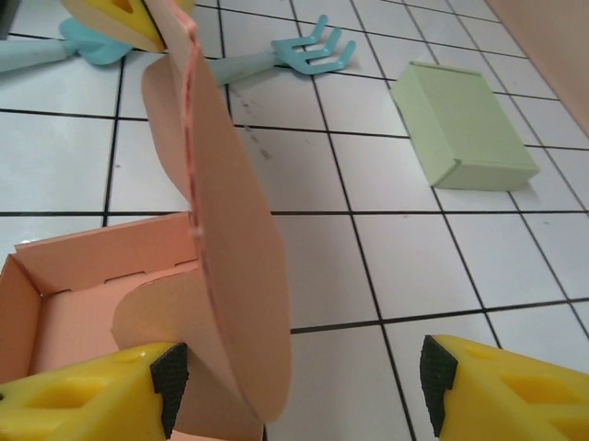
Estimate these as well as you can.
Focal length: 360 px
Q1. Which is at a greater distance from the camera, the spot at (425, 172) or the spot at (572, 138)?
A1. The spot at (572, 138)

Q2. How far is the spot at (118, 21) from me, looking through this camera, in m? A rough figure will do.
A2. 0.12 m

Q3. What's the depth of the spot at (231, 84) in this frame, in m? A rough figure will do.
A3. 0.38 m

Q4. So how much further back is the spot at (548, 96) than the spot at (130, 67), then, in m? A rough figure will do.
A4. 0.19 m

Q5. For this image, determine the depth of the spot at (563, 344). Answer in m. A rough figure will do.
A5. 0.31 m

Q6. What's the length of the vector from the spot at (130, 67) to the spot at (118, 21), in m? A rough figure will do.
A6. 0.27 m

